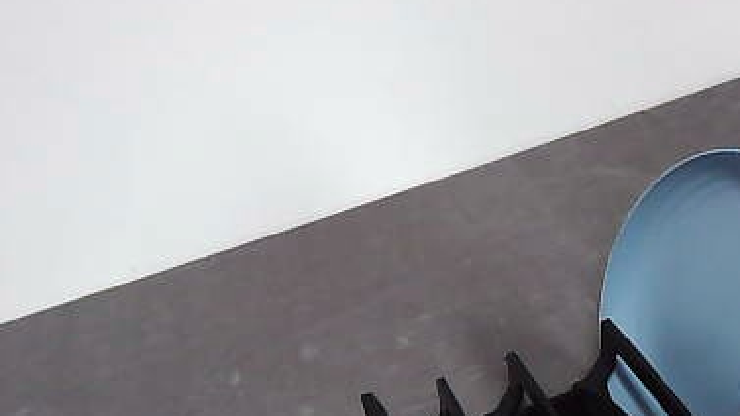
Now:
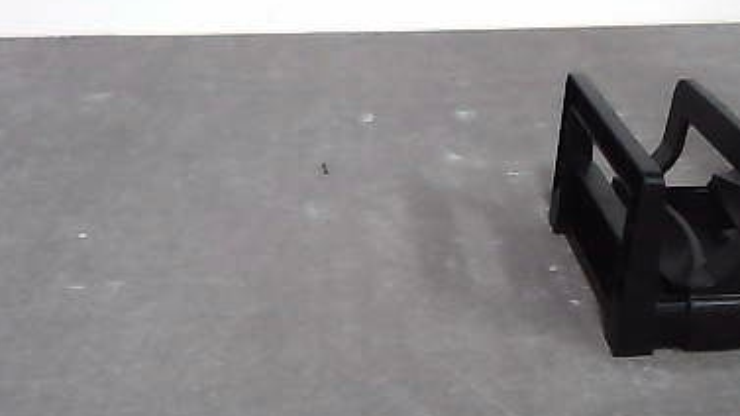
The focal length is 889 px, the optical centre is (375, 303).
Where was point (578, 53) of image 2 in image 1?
[387, 240]
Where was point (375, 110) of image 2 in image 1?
[241, 367]
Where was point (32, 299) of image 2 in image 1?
out of view
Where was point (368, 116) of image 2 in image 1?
[236, 377]
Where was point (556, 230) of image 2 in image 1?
out of view
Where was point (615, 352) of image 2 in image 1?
out of view
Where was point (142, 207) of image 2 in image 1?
out of view
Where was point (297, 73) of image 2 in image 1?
[171, 333]
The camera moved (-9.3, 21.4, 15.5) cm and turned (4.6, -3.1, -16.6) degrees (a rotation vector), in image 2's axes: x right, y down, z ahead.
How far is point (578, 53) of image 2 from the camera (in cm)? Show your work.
In image 1: (387, 240)
Lens distortion: small
With the camera's turn undone = (387, 240) rotated by (-4.6, 3.1, 16.6) degrees = (442, 323)
Parallax in y = 323 − 53 = 270 px
Pixels from centre = 323 − 303 = 20 px
Depth = (focal length × move down − pixels from centre × move ahead) ÷ parallax = (889 × 21.4 − 20 × 15.5) ÷ 270 = (19024.6 − 310) ÷ 270 = 18714.6 ÷ 270 = 69.3 cm
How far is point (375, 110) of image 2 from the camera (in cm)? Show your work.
In image 1: (241, 367)
Lens distortion: small
With the camera's turn undone = (241, 367) rotated by (-4.6, 3.1, 16.6) degrees = (265, 403)
Parallax in y = 403 − 110 = 293 px
Pixels from centre = 403 − 303 = 100 px
Depth = (focal length × move down − pixels from centre × move ahead) ÷ parallax = (889 × 21.4 − 100 × 15.5) ÷ 293 = (19024.6 − 1550) ÷ 293 = 17474.6 ÷ 293 = 59.6 cm
